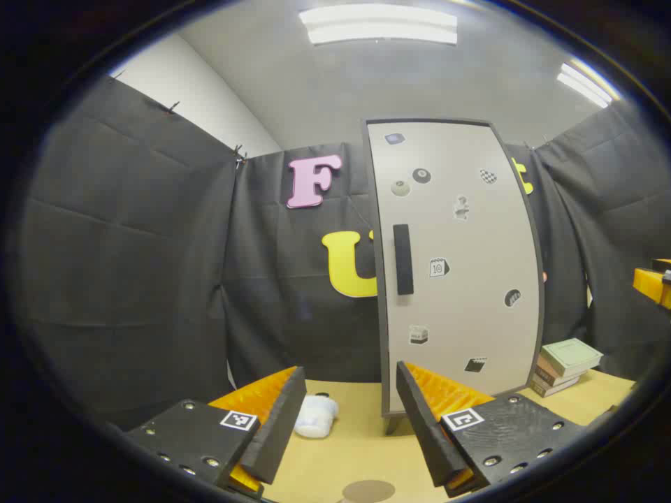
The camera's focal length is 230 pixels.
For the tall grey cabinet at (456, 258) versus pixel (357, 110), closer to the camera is the tall grey cabinet at (456, 258).
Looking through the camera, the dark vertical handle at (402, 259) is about 15.5 in away.
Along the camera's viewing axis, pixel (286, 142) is 112.3 in out.
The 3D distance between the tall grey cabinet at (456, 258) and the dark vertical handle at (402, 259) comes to 4.6 in.
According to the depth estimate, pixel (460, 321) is 14.6 in from the camera.
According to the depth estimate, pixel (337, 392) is 29.9 in from the camera.
